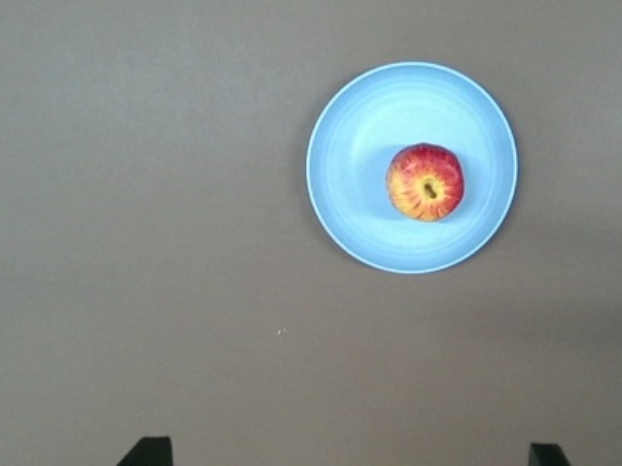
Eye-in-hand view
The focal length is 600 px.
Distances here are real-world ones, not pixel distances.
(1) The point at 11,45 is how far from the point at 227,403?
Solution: approx 0.413 m
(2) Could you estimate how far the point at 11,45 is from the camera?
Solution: 0.626 m.
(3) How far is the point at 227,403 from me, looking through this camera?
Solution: It's 0.647 m away.
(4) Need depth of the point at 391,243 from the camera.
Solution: 0.588 m, roughly.
